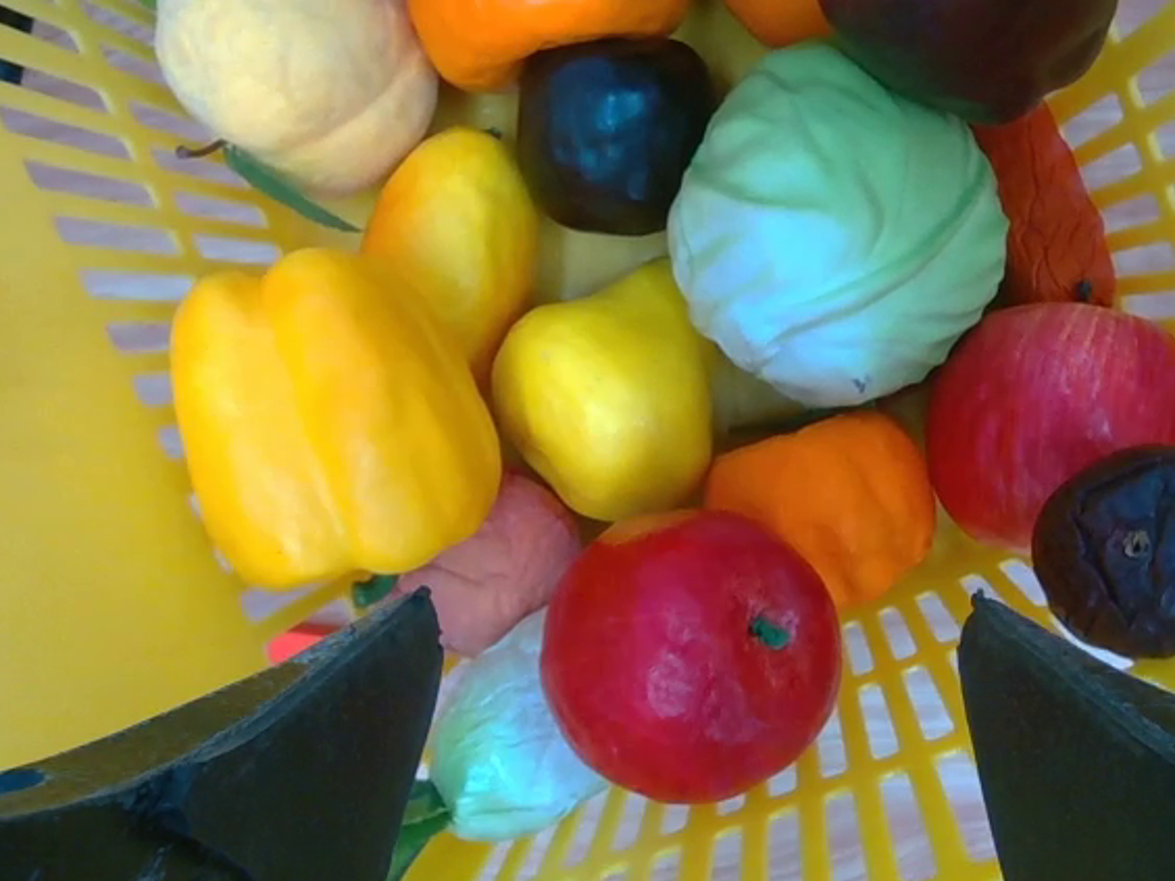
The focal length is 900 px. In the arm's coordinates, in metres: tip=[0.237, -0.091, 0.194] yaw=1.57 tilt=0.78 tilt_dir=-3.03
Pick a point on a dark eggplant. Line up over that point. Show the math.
Dark eggplant: at (615, 92)
Where the gripper would land: (731, 546)
Offset right in the image ≈ -0.039 m
Offset up in the image ≈ 0.121 m
Image right, in the arm's axes = (cos(yaw), sin(yaw)) = (cos(1.57), sin(1.57)) = (0.001, 1.000)
Image up, in the arm's axes = (-sin(yaw), cos(yaw)) = (-1.000, 0.001)
Move = offset right * image right + offset up * image up = -0.039 * (0.001, 1.000) + 0.121 * (-1.000, 0.001) = (-0.121, -0.039) m
New position = tip + move = (0.237, -0.091) + (-0.121, -0.039) = (0.116, -0.130) m
Length of the move = sqrt((-0.121)^2 + (-0.039)^2) = 0.127 m
Lined up before moving (within 0.02 m)? 0.127 >= 0.02, so no
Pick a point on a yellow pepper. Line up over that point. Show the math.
Yellow pepper: at (332, 415)
Where the gripper would land: (731, 546)
Offset right in the image ≈ -0.094 m
Offset up in the image ≈ 0.030 m
Image right, in the arm's axes = (cos(yaw), sin(yaw)) = (cos(1.57), sin(1.57)) = (0.001, 1.000)
Image up, in the arm's axes = (-sin(yaw), cos(yaw)) = (-1.000, 0.001)
Move = offset right * image right + offset up * image up = -0.094 * (0.001, 1.000) + 0.030 * (-1.000, 0.001) = (-0.030, -0.094) m
New position = tip + move = (0.237, -0.091) + (-0.030, -0.094) = (0.207, -0.185) m
Length of the move = sqrt((-0.030)^2 + (-0.094)^2) = 0.099 m
Lined up before moving (within 0.02 m)? 0.099 >= 0.02, so no
